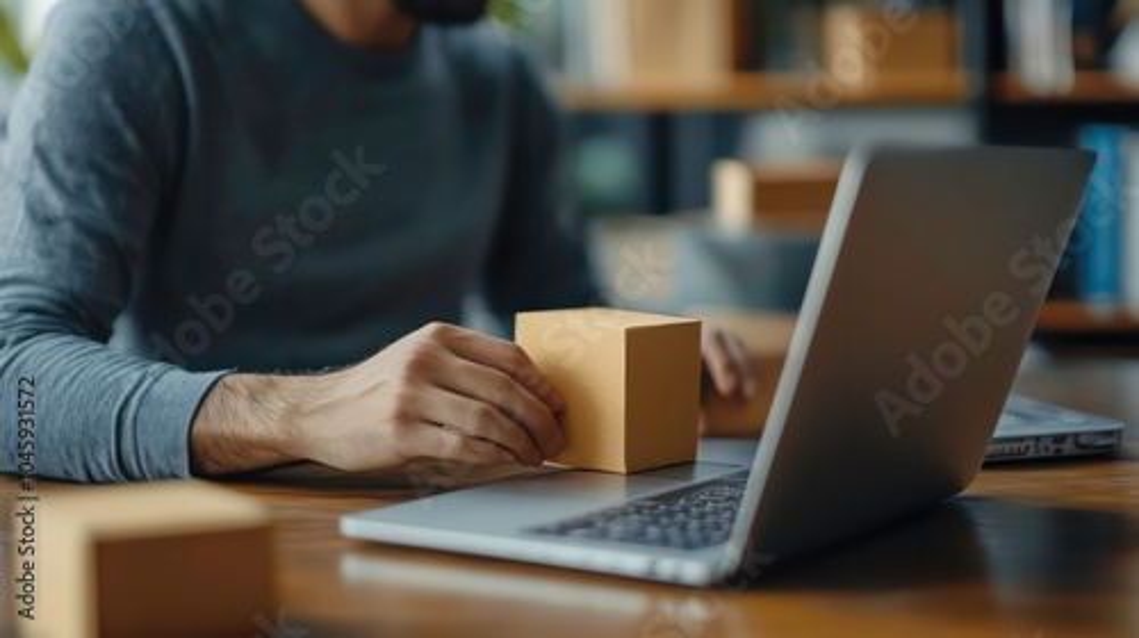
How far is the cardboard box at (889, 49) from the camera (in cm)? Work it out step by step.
Opposite edges: (822, 46), (958, 47)
Real size ≈ 27.0 cm
Apparent size = √((958 − 822)² + (47 − 46)²) = 136 px
Focal length ≈ 2790 px
Depth = focal length × real size ÷ apparent size = 2790 × 27.0 ÷ 136 = 553.9 cm
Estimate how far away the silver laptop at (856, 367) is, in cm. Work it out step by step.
Opposite edges: (340, 527), (1092, 159)
Real size ≈ 44.3 cm
Apparent size = √((1092 − 340)² + (527 − 159)²) = 837 px
Depth = focal length × real size ÷ apparent size = 2790 × 44.3 ÷ 837 = 147.7 cm
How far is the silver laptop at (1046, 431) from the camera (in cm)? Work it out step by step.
Opposite edges: (1000, 416), (1120, 447)
Real size ≈ 9.1 cm
Apparent size = √((1120 − 1000)² + (447 − 416)²) = 124 px
Depth = focal length × real size ÷ apparent size = 2790 × 9.1 ÷ 124 = 204.8 cm
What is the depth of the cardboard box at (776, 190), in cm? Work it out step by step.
Opposite edges: (710, 192), (835, 190)
Real size ≈ 24.7 cm
Apparent size = √((835 − 710)² + (192 − 190)²) = 125 px
Depth = focal length × real size ÷ apparent size = 2790 × 24.7 ÷ 125 = 551.3 cm
